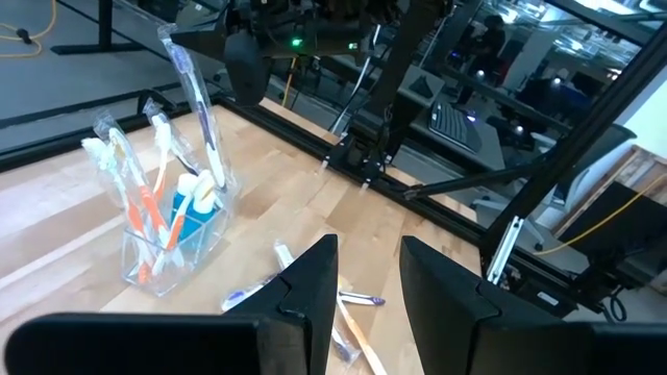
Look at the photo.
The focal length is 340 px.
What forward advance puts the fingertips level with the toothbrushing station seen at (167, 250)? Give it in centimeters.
22.2
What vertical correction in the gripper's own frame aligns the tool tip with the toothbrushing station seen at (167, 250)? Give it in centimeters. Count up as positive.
-12.9
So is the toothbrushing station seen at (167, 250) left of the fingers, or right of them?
left
